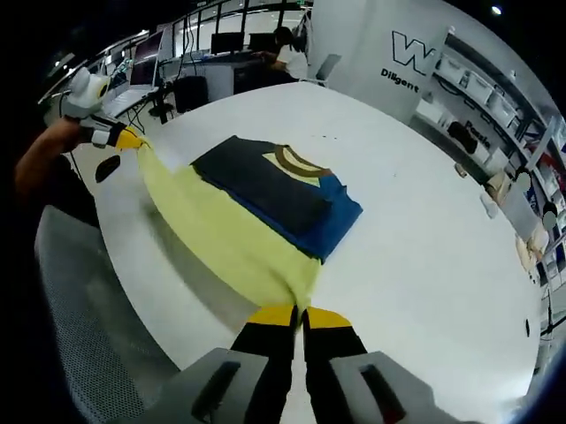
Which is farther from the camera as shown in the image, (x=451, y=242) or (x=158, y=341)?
(x=451, y=242)

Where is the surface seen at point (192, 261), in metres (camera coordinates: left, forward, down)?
(0.100, 0.164, 0.041)

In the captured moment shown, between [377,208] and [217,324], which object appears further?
[377,208]

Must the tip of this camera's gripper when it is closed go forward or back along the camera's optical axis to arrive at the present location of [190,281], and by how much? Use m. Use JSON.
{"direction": "forward", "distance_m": 0.028}

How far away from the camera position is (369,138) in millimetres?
319

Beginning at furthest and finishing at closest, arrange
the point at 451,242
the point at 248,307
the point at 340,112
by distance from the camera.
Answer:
the point at 340,112 > the point at 451,242 > the point at 248,307

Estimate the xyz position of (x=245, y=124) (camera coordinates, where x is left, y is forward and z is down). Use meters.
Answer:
(0.088, 0.305, -0.177)

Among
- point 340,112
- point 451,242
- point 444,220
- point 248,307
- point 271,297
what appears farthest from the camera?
point 340,112

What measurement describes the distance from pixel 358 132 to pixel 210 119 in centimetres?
30.3

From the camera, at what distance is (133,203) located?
19.4 cm

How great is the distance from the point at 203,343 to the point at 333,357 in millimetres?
134

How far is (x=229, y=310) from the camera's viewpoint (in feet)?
0.478

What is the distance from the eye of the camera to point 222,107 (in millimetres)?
349

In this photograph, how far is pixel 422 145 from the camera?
343mm

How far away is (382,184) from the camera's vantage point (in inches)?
9.67

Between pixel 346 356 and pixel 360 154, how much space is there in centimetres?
29.3

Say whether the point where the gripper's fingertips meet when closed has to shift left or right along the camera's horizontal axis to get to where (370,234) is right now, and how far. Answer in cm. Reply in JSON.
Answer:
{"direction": "right", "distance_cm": 7.6}

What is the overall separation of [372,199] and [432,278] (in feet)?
0.422

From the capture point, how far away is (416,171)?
0.275 metres

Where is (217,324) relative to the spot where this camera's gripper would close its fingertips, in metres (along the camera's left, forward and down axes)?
(0.080, 0.012, 0.038)

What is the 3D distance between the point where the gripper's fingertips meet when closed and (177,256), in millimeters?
138

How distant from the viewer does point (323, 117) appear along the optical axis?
1.135 feet

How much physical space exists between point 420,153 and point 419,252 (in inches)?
10.15

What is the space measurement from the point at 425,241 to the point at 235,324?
236 mm

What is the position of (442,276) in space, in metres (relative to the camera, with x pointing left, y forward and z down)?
(-0.185, 0.169, 0.068)

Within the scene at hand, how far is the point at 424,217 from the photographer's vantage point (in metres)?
0.216

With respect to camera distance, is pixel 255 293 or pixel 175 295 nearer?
pixel 255 293
